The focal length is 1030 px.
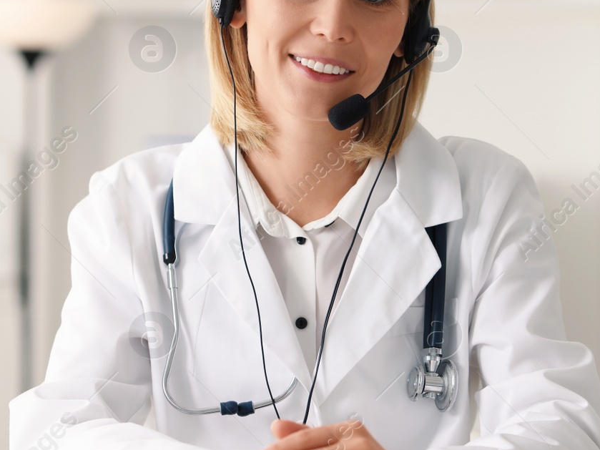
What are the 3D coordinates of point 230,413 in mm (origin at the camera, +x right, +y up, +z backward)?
(-94, -253, -1393)

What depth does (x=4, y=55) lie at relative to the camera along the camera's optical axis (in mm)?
2967

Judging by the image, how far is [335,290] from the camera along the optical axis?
154cm

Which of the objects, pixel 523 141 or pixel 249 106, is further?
pixel 523 141

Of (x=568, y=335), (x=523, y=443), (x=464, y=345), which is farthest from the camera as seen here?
(x=568, y=335)

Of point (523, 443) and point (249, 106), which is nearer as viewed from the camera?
point (523, 443)

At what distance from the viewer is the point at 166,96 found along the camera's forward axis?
2945 mm

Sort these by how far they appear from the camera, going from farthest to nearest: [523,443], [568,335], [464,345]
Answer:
[568,335]
[464,345]
[523,443]

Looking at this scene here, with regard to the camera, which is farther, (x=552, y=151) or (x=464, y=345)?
(x=552, y=151)

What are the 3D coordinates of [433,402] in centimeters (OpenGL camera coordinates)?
(20, -26, -153)

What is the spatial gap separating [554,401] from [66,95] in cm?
196

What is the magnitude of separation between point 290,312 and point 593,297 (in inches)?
59.1

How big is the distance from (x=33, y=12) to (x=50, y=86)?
0.87 ft

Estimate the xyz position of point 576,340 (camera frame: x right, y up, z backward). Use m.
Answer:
(0.77, -0.32, -2.87)

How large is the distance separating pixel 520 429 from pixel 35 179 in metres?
1.81

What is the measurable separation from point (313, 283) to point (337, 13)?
0.40 meters

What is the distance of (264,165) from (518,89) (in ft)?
4.78

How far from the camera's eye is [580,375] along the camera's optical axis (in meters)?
1.38

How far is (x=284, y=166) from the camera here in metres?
1.65

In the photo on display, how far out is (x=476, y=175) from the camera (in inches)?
63.0

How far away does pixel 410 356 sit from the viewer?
1530 mm

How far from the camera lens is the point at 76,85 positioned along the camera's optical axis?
2926 mm

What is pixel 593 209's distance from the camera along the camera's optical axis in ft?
9.08
